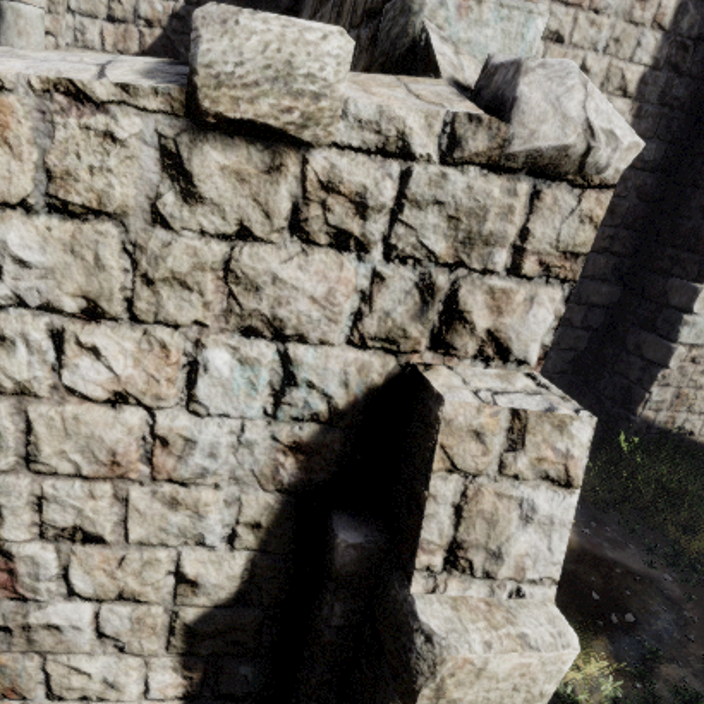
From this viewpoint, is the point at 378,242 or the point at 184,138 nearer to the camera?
the point at 184,138

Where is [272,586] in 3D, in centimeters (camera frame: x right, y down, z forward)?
(-53, 154, 344)

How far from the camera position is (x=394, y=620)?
110 inches

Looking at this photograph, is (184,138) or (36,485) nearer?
(184,138)

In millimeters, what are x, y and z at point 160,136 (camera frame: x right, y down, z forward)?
(-845, -932, 2390)

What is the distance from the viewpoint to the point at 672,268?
906 centimetres

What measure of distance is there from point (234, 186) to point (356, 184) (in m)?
0.57

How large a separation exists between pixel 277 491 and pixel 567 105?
2.43 meters

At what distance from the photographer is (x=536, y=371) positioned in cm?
327

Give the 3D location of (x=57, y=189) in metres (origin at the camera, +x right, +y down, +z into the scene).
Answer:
(-1.32, -0.72, 2.36)

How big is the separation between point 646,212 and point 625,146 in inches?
291

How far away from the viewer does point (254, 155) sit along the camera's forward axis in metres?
2.51

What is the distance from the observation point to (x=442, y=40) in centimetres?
355

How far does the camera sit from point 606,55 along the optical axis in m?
8.27

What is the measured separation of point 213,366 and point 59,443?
96 cm

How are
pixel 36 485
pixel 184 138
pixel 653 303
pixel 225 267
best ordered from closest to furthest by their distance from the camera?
pixel 184 138 < pixel 225 267 < pixel 36 485 < pixel 653 303

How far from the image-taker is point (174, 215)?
2.52 metres

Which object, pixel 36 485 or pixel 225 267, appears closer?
pixel 225 267

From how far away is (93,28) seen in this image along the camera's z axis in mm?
9893

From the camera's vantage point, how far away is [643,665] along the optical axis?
605 centimetres

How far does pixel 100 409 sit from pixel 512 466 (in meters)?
2.12

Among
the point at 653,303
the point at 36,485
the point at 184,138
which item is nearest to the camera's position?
the point at 184,138

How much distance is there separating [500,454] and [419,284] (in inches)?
36.7
